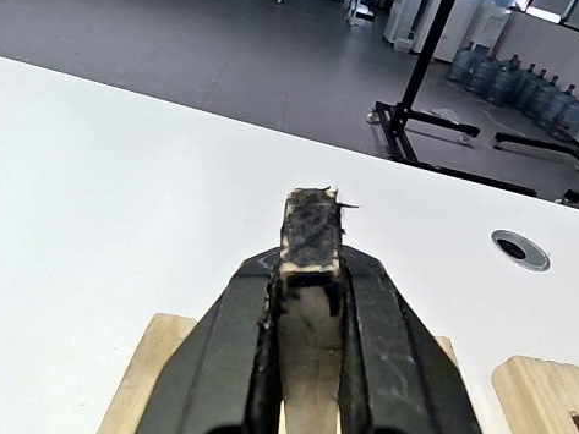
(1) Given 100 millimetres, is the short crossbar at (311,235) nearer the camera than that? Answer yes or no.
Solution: yes
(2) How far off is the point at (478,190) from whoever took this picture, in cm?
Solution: 44.6 centimetres
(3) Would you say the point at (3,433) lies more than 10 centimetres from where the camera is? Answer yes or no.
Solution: yes
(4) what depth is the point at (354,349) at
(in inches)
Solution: 2.5 inches
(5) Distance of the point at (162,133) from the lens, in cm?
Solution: 38.8 centimetres
